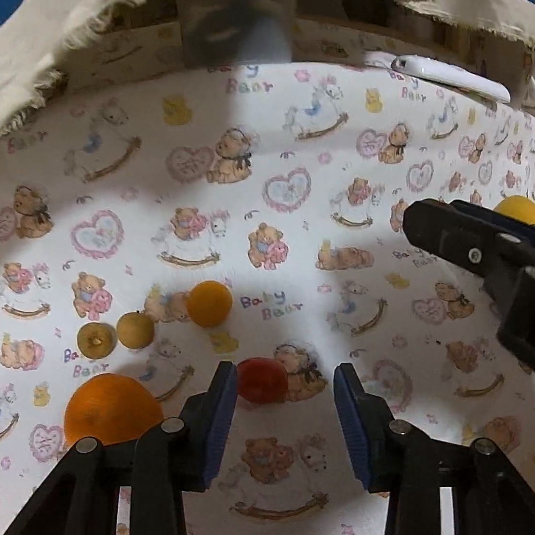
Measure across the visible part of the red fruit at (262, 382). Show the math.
True span ≈ 2.3 cm
Edges: (262, 357), (262, 403)
Span in pixels = 403 − 357 = 46 px
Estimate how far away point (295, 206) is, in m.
0.206
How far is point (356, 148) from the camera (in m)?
0.192
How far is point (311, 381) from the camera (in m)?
0.152
